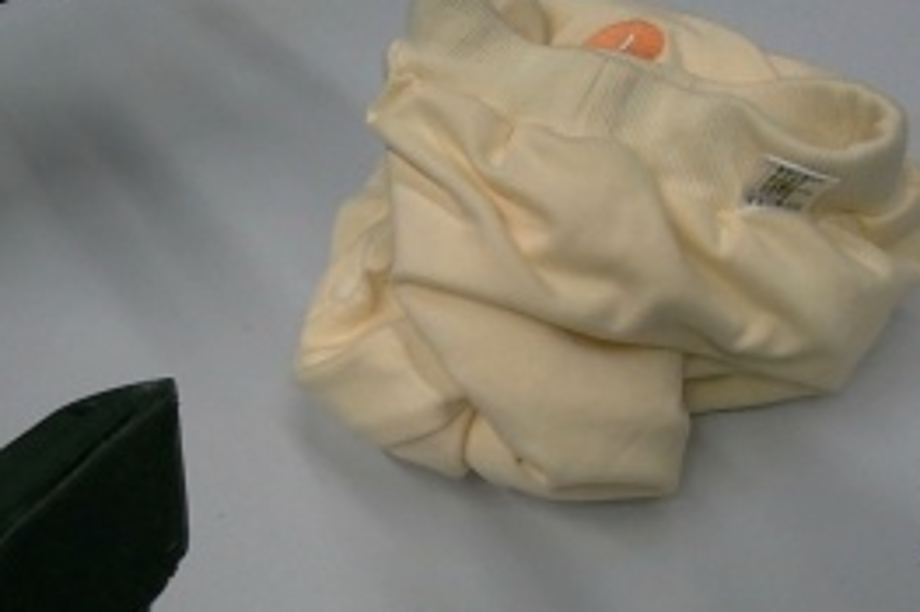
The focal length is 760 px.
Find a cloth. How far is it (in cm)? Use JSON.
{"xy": [641, 222], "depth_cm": 18.6}
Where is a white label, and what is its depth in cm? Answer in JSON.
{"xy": [785, 187], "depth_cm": 19.5}
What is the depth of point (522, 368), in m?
0.19
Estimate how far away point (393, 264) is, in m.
0.20
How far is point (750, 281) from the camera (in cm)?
19.3
